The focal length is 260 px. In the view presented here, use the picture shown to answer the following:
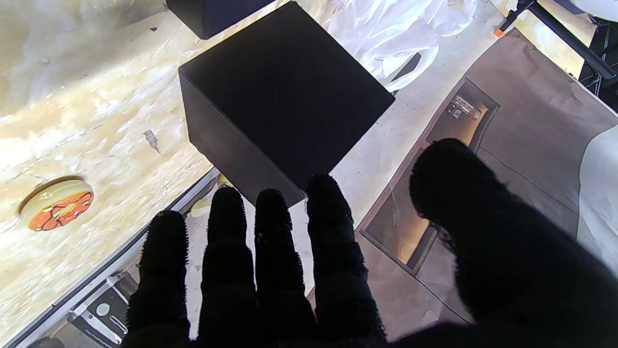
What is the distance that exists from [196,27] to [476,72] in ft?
3.41

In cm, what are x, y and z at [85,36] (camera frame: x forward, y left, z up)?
(13.2, 10.8, 7.0)

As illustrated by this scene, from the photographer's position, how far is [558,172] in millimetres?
767

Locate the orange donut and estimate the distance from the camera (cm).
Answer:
[57,210], 19.9 cm

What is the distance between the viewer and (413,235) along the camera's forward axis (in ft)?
1.96

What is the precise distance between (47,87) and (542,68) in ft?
4.27

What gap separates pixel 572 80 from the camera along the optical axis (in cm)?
90.7

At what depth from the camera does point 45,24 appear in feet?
0.37

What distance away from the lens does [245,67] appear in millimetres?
222

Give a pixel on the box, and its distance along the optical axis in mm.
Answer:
[285,96], 224 mm

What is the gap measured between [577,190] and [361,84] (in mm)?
911

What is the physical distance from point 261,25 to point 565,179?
0.98 meters

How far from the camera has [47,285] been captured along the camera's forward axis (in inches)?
13.22

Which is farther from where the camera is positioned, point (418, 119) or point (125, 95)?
point (418, 119)

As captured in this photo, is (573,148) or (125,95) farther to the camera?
(573,148)

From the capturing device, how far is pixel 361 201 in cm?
60.8

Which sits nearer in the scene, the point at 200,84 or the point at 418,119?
the point at 200,84

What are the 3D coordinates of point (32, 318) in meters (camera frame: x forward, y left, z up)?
(0.378, 0.389, -0.214)

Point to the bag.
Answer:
[400, 28]

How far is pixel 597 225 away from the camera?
706 mm
